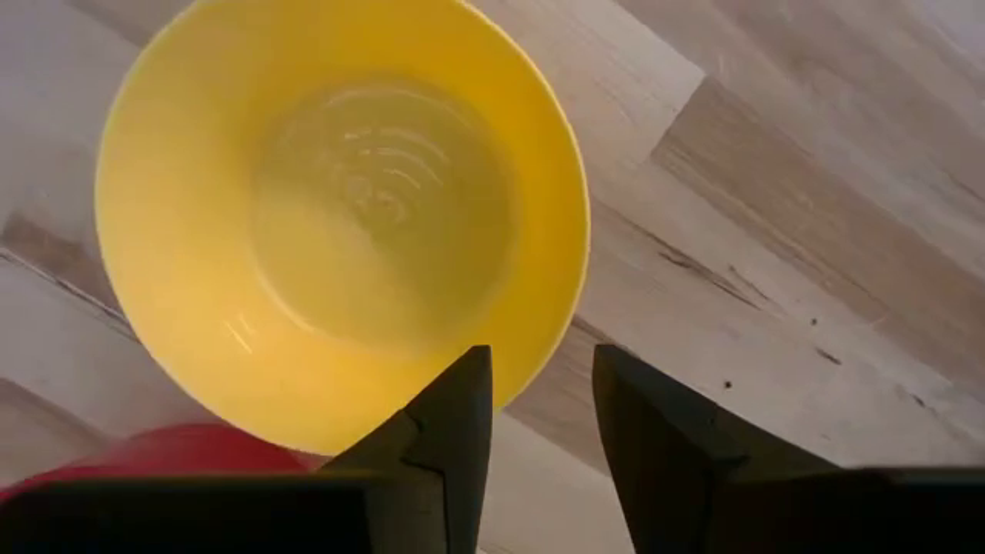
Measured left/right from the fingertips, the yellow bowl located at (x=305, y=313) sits 76 mm left.
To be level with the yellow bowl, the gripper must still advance 54 mm.
